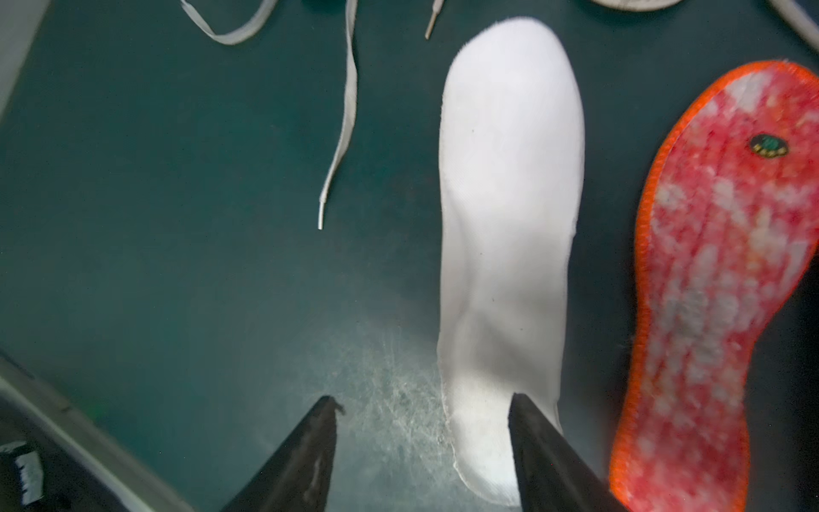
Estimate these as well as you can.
How far is the white insole at (504,222) laterally from where the fingertips are?
[1] 4.4 cm right
[2] 4.4 cm left
=> [1]
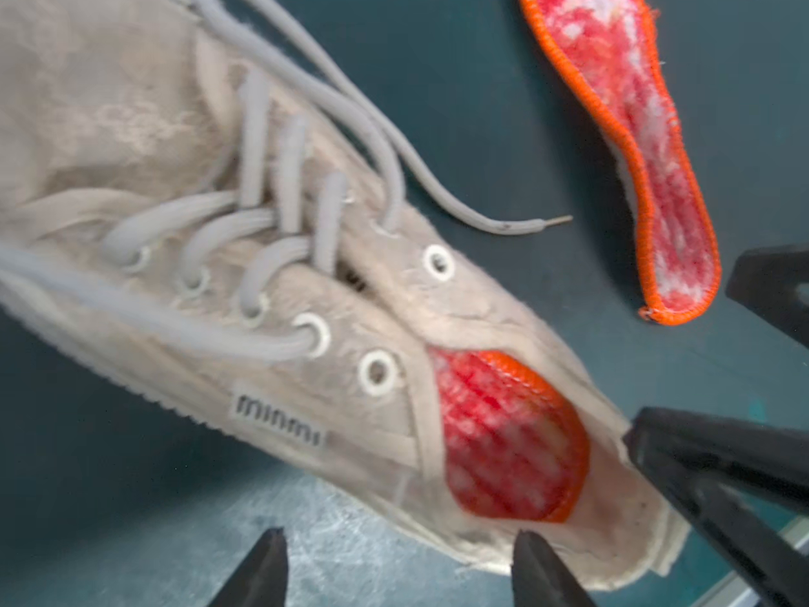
How far is the insole at (505,436) laterally from where the fingertips are?
[1] 2.8 cm left
[2] 2.8 cm right
=> [2]
